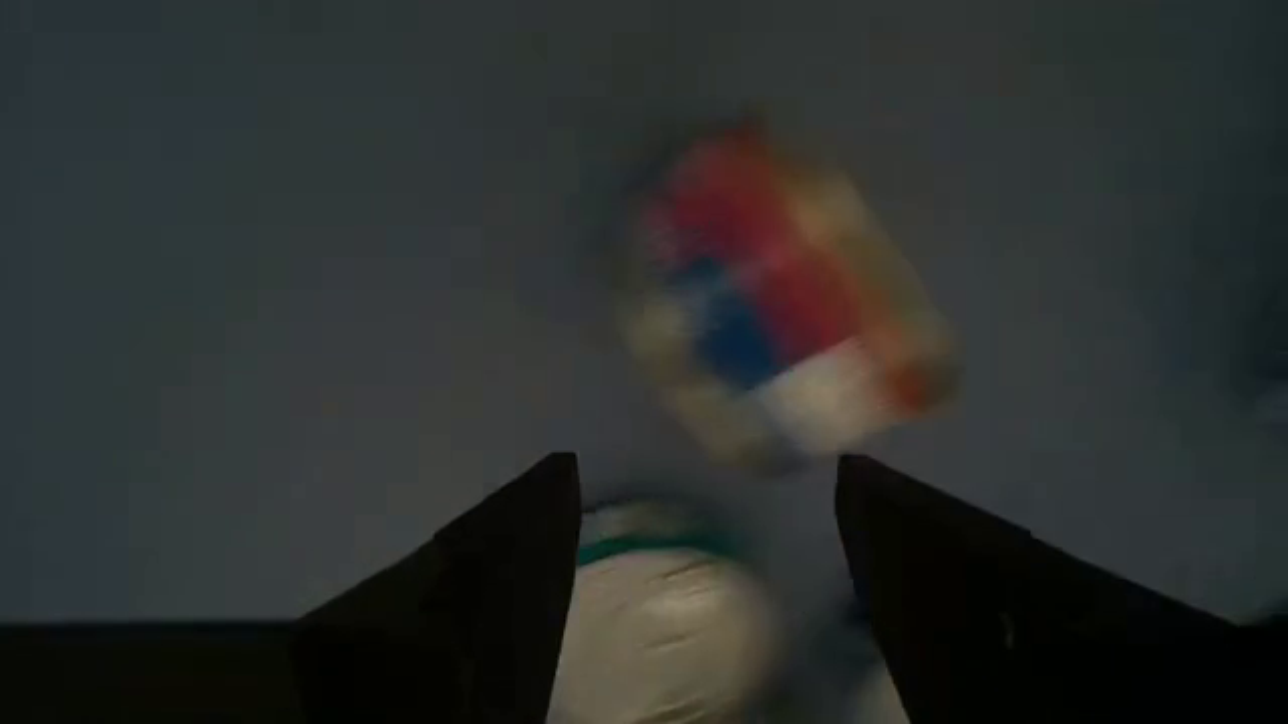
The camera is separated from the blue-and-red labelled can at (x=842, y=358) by 140 mm.
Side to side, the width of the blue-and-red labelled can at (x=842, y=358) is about 86 mm.
